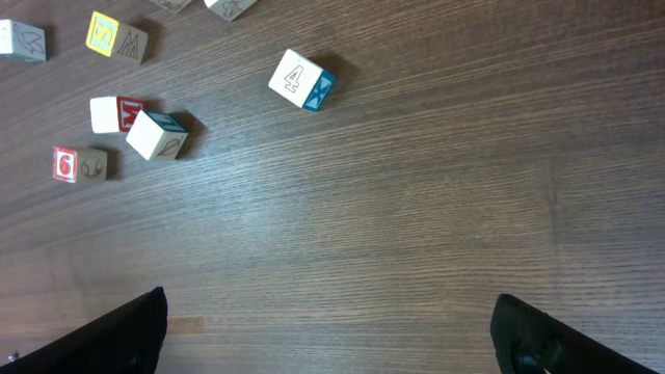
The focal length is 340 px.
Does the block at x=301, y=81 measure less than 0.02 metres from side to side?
no
